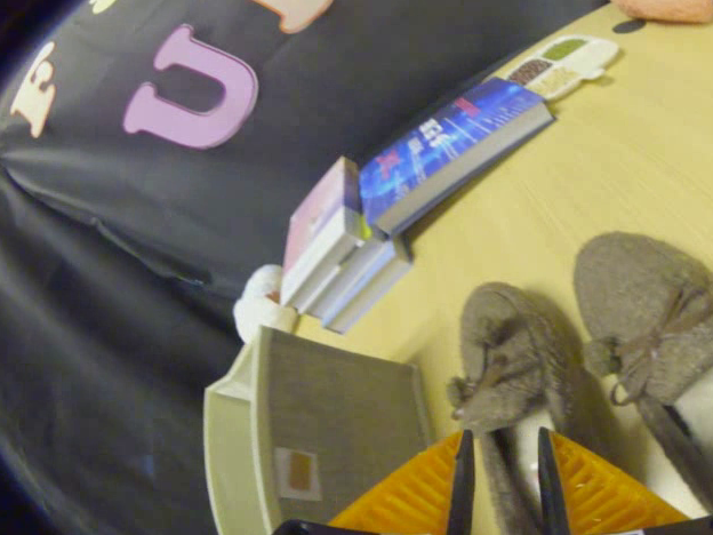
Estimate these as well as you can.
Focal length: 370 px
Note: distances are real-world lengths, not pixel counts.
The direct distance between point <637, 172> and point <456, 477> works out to 30 centimetres.
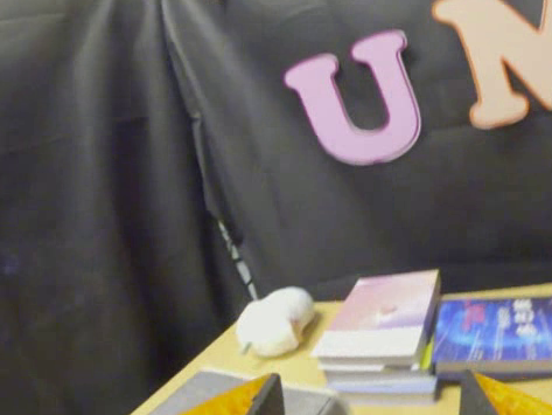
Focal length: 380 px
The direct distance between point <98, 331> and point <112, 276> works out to 15 centimetres.
